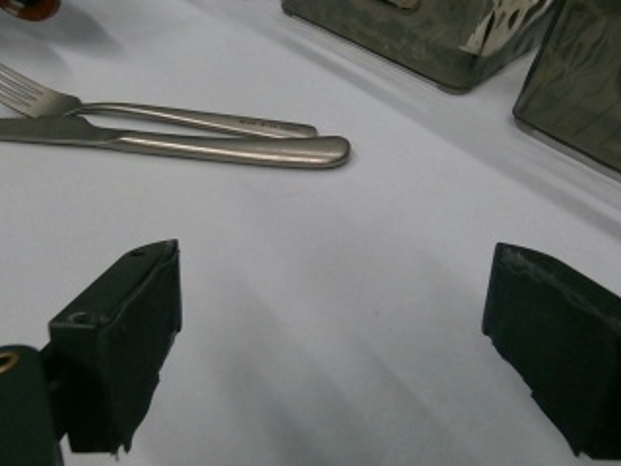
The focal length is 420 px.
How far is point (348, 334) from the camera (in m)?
0.14
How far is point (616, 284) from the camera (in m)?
0.14
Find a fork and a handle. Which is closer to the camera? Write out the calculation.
Fork: at (20, 92), depth ≈ 24.0 cm
Handle: at (301, 152), depth ≈ 18.7 cm
Compare the depths: 18.7 < 24.0
Closer to the camera: handle
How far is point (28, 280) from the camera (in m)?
0.16
